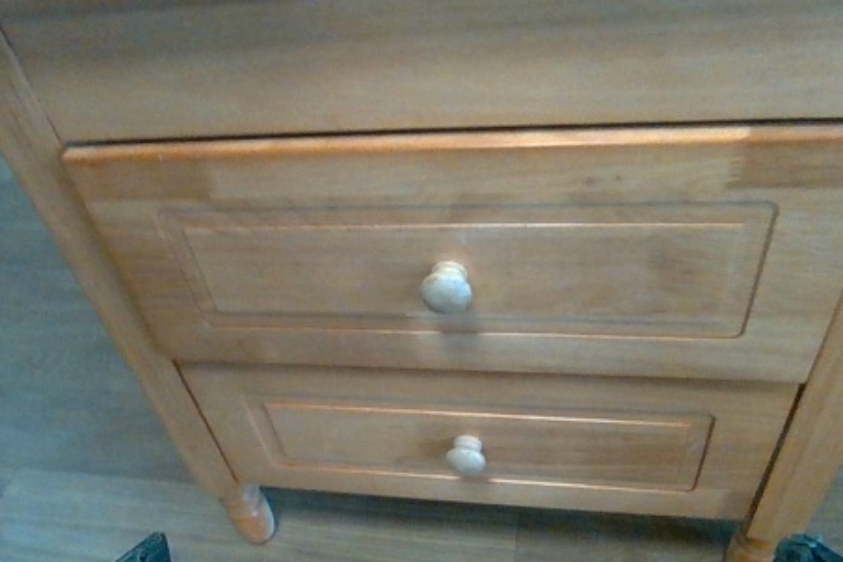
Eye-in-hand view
As the crow flies, the round wooden knob near (447, 293) to the drawer near (646, 447) is 19 centimeters.
